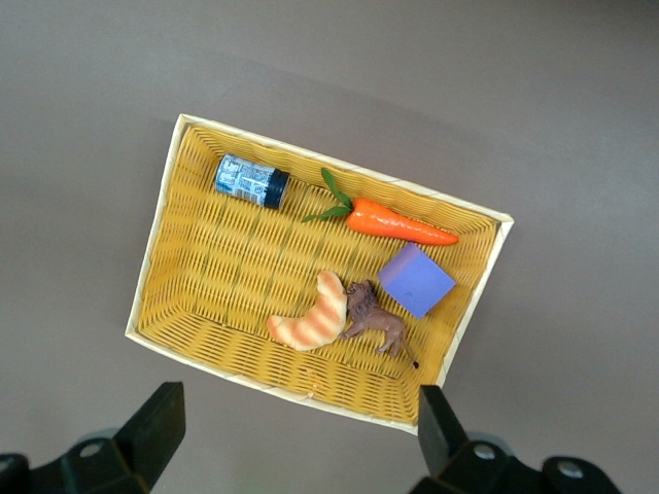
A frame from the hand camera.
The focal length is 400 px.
Say which is nearer to the lens: the spot at (x=365, y=469) or the spot at (x=237, y=74). Answer: the spot at (x=237, y=74)
Tell me the distance between the camera and the spot at (x=414, y=31). (in centimetres) Answer: 47.1cm
Guess how far the spot at (x=635, y=217) is from the lens. (in centimetres) Answer: 50.2cm
Tell me which of the spot at (x=161, y=34) and the spot at (x=475, y=445) sits nearer to the lens. Answer: the spot at (x=475, y=445)
What's the range from the camera to the spot at (x=544, y=314) (centimetres)? Answer: 52.6cm
